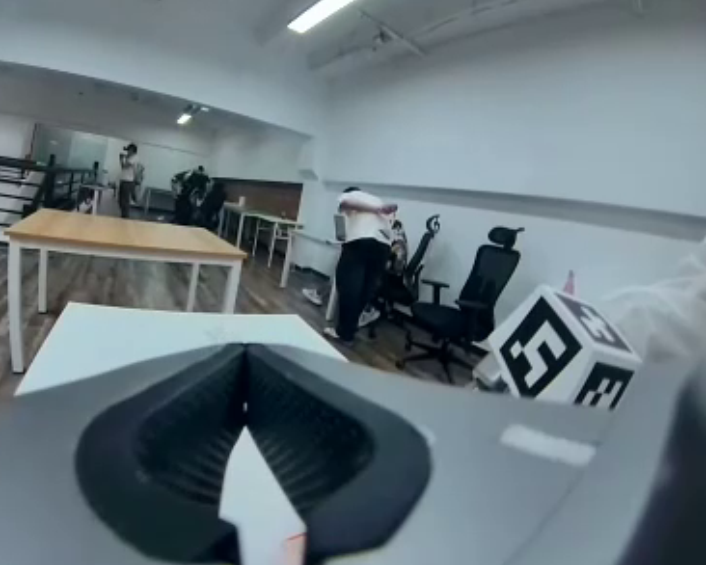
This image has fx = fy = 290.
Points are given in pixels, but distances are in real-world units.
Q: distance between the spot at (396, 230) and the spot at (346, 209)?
0.71m.
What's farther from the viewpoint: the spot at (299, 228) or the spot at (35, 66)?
The spot at (299, 228).
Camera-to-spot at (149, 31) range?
1.74m.
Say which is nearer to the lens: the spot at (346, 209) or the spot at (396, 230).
The spot at (346, 209).
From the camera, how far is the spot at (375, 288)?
2.28m.
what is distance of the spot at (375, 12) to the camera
2.19m.
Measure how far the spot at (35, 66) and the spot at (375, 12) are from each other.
3.52m.
